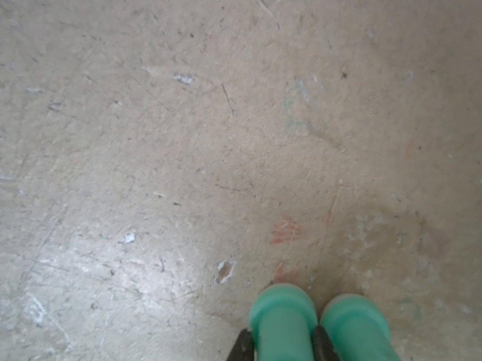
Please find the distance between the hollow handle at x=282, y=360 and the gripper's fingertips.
About 2.0 centimetres.
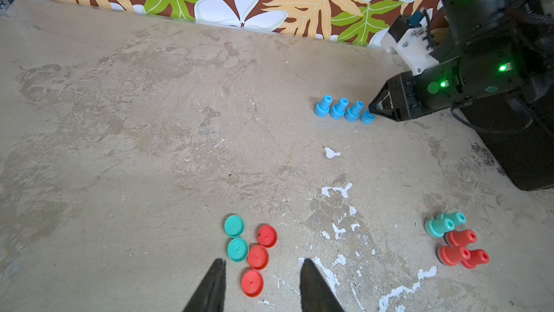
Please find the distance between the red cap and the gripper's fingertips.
About 18.8 centimetres.
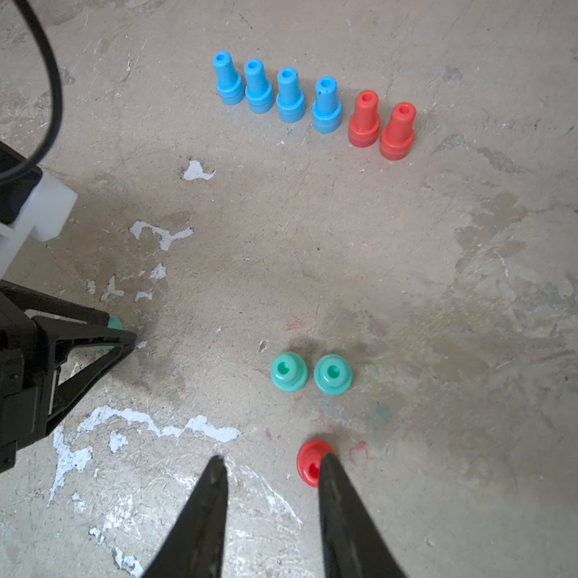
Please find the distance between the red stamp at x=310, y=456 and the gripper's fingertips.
About 11.0 centimetres.
